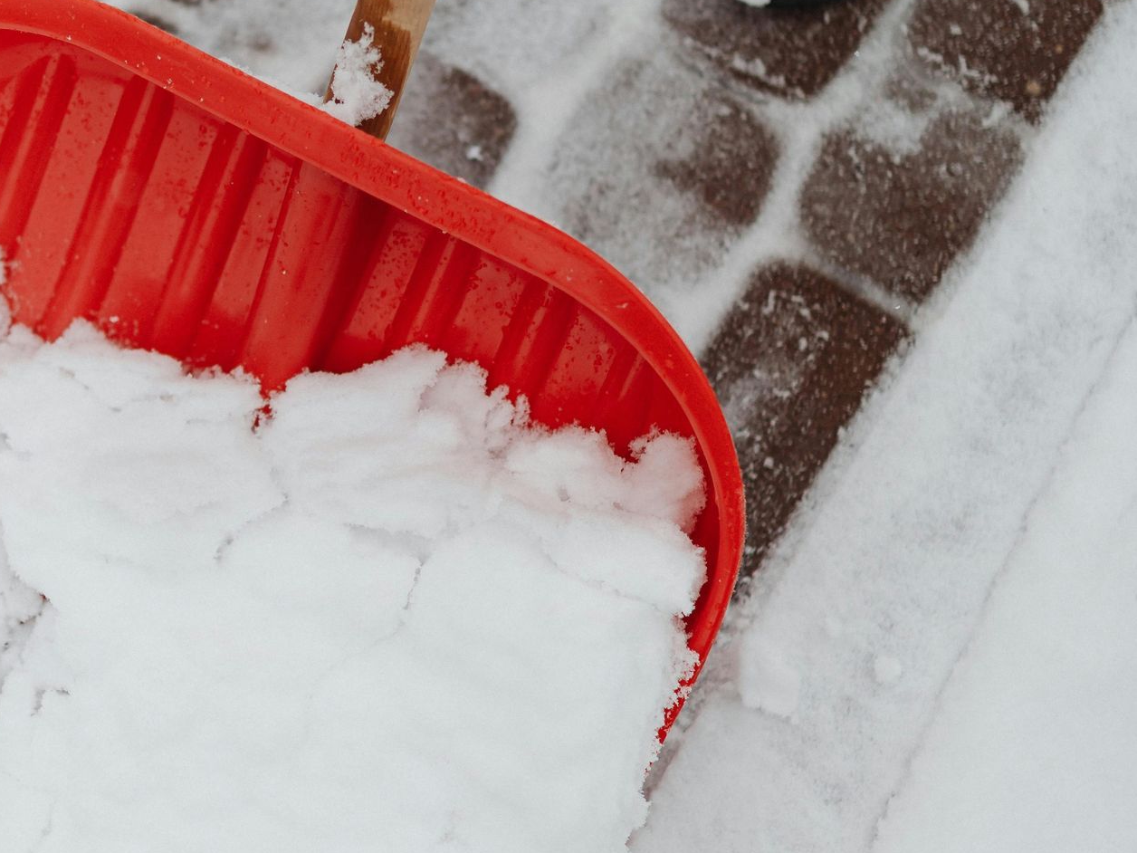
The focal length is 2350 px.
The red snow shovel @ (272, 173) appears at a camera distance of 110 cm.
